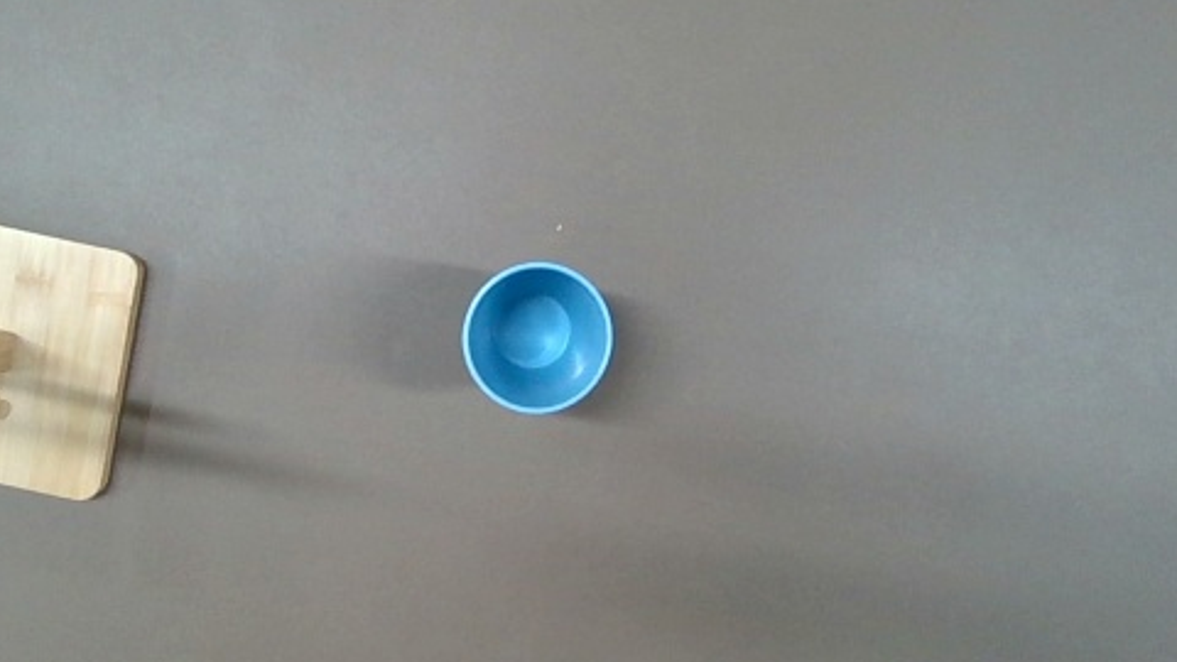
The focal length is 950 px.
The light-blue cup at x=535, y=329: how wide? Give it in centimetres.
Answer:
I'd estimate 8.8 cm.
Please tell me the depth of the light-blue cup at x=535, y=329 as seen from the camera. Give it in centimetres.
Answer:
Roughly 59.7 cm.
